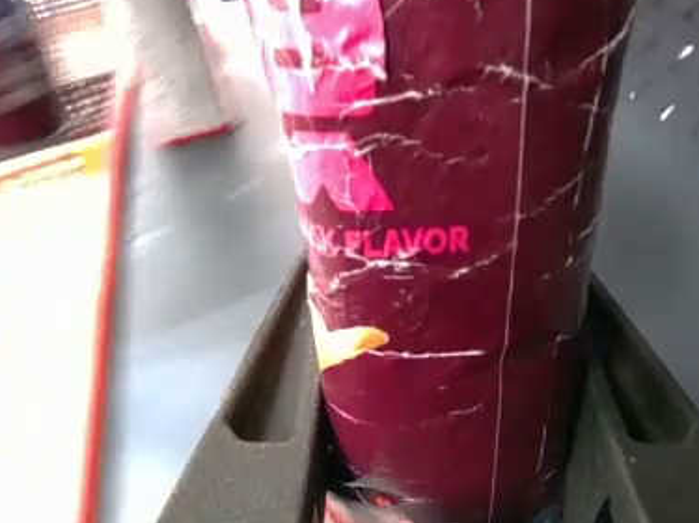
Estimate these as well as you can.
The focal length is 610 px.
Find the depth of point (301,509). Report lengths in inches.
2.8 in
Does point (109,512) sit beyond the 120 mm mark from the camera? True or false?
True
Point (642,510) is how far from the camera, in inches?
2.7 in
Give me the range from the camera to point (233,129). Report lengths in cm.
40.1 cm
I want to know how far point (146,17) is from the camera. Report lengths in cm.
33.7 cm
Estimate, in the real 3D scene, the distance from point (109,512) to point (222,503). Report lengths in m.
0.160 m
